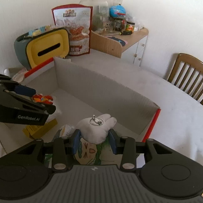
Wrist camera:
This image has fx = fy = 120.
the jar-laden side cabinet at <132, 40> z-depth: 24.8 inches
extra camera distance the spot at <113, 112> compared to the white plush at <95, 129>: 5.3 inches
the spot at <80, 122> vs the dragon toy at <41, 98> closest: the spot at <80, 122>
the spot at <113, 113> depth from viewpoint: 10.6 inches
